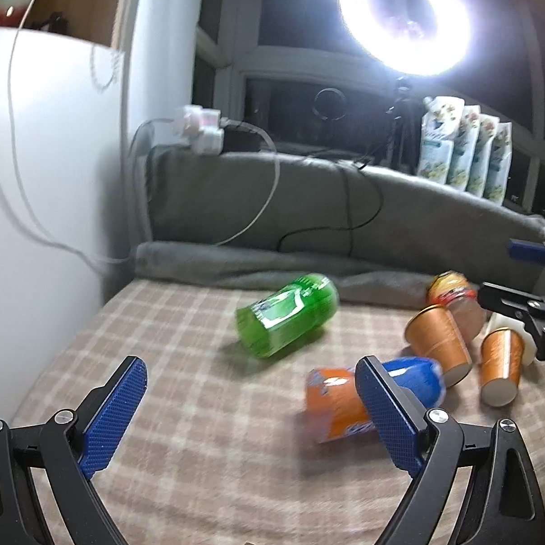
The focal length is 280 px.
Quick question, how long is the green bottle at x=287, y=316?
13.0 centimeters
